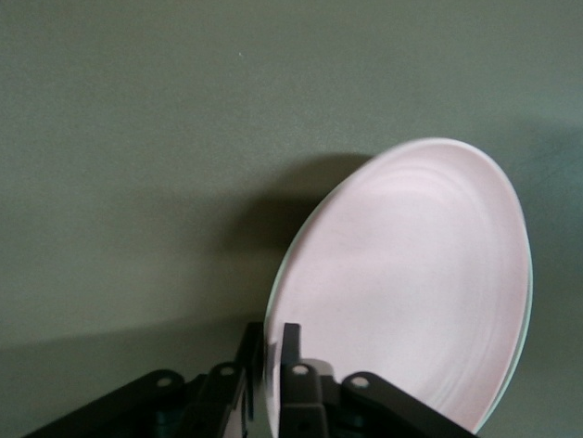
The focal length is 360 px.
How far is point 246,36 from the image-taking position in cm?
16.9

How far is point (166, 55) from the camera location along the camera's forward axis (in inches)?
6.15

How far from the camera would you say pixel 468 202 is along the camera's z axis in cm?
19.6

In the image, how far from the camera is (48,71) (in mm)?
140

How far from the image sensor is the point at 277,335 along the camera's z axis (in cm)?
14.6

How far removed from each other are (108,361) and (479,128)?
0.828 feet

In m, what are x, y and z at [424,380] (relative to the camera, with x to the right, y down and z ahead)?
(0.077, 0.094, 0.205)

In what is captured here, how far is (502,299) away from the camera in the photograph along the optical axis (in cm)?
21.9

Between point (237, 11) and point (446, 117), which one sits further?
point (446, 117)

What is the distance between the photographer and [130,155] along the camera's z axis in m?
0.15

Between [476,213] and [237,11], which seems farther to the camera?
[476,213]

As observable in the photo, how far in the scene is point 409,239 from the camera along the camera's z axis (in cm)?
18.6

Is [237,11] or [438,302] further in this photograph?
[438,302]

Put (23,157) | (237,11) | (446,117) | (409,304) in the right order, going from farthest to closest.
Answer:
(446,117) → (409,304) → (237,11) → (23,157)

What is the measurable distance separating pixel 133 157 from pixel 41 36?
54 millimetres

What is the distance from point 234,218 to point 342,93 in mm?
89

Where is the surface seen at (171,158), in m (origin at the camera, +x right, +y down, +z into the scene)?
(-0.053, -0.027, 0.161)

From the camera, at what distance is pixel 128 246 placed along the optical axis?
0.516 feet

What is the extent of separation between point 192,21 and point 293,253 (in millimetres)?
112

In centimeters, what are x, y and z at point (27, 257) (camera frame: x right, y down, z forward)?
(-10.5, 1.5, 14.3)

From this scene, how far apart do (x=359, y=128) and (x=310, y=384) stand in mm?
139

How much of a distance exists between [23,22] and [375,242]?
170 millimetres

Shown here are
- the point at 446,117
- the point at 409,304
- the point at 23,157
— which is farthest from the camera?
the point at 446,117
